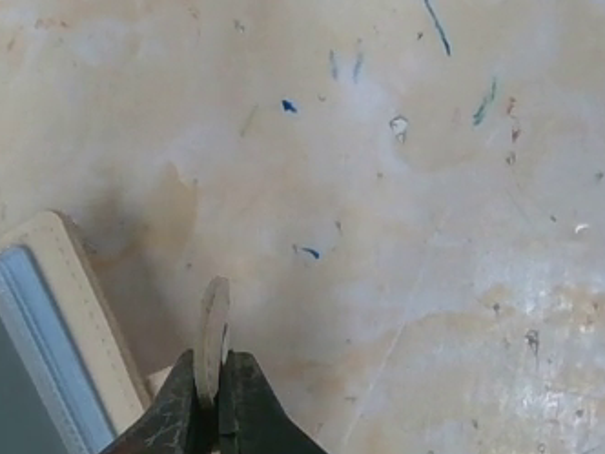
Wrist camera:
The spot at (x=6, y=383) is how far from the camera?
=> roughly 174 mm
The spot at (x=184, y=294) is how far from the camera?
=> roughly 188 mm
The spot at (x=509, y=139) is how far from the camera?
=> roughly 182 mm
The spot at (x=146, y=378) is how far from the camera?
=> roughly 187 mm
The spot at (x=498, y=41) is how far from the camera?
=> roughly 182 mm
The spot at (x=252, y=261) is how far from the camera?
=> roughly 186 mm
